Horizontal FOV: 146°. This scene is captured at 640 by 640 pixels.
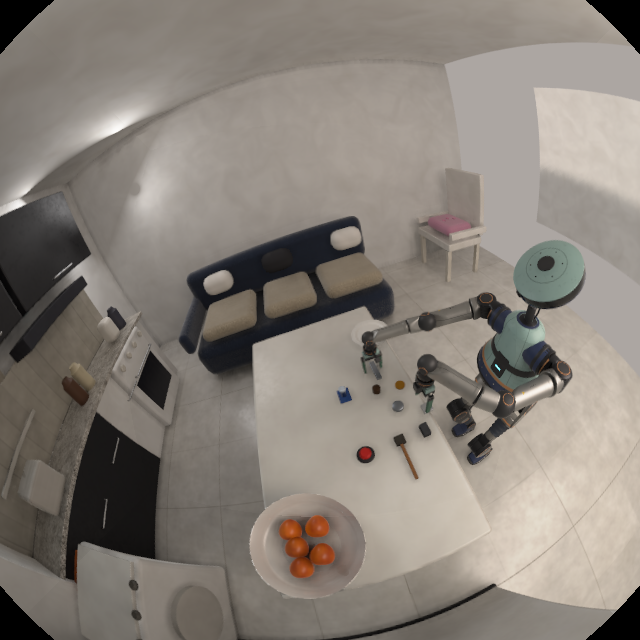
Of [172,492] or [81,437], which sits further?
[172,492]

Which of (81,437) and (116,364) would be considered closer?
(81,437)

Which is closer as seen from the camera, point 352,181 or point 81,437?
point 81,437

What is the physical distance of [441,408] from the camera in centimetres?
176.3

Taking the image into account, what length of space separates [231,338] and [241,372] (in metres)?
0.43

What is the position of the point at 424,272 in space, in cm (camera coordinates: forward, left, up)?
(324.8, -145.8, 66.3)

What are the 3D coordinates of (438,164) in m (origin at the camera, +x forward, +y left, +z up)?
(2.784, -1.670, 2.191)

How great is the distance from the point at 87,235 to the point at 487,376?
4268mm

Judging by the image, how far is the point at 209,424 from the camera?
7.144 ft

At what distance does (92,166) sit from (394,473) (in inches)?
162.71

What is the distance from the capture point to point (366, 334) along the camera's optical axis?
3.725ft

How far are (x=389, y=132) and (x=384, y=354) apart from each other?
2814 mm

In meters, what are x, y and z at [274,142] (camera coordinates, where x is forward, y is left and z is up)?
(2.317, 0.516, 2.013)

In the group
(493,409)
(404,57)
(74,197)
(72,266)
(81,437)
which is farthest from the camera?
(74,197)

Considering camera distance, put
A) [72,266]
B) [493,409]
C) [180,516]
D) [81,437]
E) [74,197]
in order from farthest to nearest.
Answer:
[74,197] → [72,266] → [180,516] → [81,437] → [493,409]

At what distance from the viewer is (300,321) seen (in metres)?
2.47

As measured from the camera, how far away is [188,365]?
2.96 metres

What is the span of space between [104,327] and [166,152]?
2.05 m

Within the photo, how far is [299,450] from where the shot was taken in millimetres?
1047

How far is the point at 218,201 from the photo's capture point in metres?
2.58

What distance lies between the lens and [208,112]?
190.9 centimetres

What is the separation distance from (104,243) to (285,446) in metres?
3.45

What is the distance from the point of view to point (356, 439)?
102.7cm
